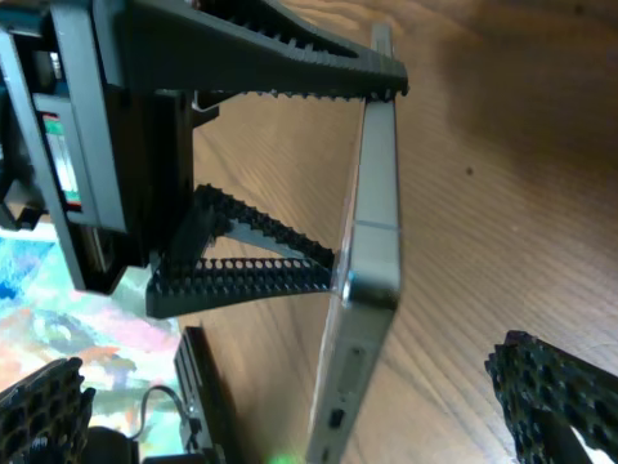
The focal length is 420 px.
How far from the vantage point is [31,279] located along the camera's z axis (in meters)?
0.802

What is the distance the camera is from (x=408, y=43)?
0.961ft

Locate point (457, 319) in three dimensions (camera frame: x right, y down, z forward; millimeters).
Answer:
(77, 45, 224)

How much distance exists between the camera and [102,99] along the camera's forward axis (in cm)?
9.3

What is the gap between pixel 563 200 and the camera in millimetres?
191

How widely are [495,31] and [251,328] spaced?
318 mm

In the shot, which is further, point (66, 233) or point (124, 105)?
point (66, 233)

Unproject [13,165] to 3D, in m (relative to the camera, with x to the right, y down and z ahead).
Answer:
(-0.088, -0.020, 0.116)

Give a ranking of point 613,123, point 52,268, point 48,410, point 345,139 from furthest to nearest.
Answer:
point 52,268 → point 345,139 → point 613,123 → point 48,410

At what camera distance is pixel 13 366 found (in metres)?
0.870

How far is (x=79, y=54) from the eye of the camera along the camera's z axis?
8.6cm

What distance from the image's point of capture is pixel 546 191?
0.198 meters

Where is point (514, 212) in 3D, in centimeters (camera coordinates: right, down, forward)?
(9.8, -1.0, 20.9)

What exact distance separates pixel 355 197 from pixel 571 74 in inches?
6.85

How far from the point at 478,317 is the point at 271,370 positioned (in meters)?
0.213

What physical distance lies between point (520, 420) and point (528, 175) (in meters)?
0.146

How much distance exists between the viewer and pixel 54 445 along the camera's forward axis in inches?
3.19

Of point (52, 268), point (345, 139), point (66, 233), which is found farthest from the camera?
point (52, 268)

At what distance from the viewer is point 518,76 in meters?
0.220

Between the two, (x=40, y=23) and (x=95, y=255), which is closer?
(x=40, y=23)

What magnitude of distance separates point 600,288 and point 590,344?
23 millimetres

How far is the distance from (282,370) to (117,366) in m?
0.789
